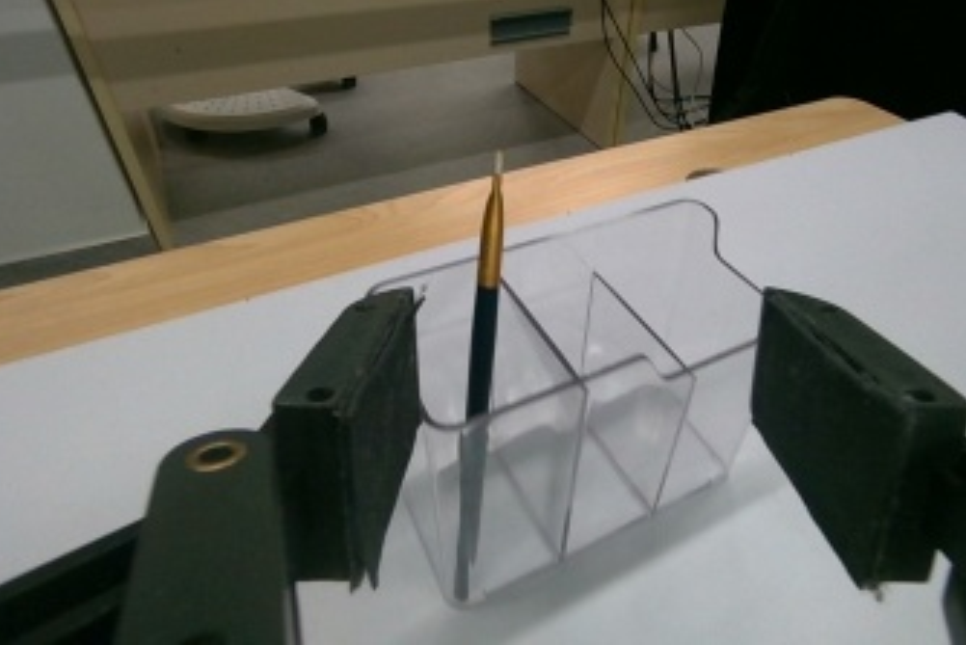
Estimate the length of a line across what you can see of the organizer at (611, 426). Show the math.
True span ≈ 11.2 cm
Edge pixels: (538, 242), (617, 529)
Apparent span = √((617 - 538)² + (529 - 242)²) = 298 px
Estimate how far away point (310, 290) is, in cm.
34.4
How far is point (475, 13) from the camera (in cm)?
137.2
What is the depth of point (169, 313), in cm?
35.7
